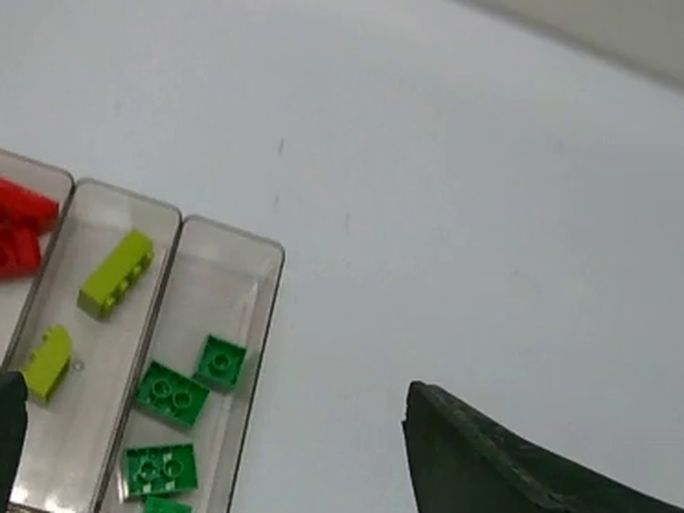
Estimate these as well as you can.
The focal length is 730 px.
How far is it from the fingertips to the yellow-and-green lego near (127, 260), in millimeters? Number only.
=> 379
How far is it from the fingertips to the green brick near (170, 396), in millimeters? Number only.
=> 364
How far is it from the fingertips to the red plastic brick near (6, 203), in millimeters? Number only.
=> 405
